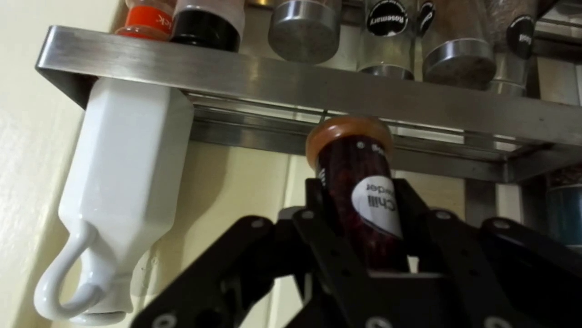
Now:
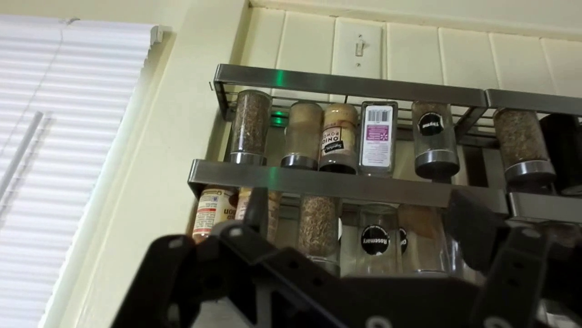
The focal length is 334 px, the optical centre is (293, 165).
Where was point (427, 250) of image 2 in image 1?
[462, 19]
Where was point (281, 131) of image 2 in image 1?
out of view
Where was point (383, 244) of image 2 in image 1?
[398, 23]
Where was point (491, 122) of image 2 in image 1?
out of view
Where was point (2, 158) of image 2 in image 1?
out of view
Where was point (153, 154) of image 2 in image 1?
out of view
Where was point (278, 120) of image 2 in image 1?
out of view
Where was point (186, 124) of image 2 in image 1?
out of view
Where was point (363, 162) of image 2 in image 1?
out of view
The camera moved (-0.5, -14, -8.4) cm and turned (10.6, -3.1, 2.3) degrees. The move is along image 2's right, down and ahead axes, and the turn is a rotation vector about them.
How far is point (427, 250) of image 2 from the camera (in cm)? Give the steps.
Same point in image 1: (462, 19)
Lens distortion: small
Corrected for the turn = (462, 19) rotated by (-10.6, 3.1, -2.3) degrees = (469, 78)
Disparity in y = 78 - 250 = -172 px
Pixels from centre = 78 - 165 = -87 px
Depth = (focal length · move down - pixels from centre · move ahead) / disparity = (334 · (-14) - (-87) · (-8.4)) / (-172) = (-4676 - 730.8) / (-172) = -5406.8 / (-172) = 31.4 cm
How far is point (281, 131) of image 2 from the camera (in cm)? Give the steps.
Same point in image 1: out of view, so can't triangulate
Estimated depth ≈ 44.6 cm
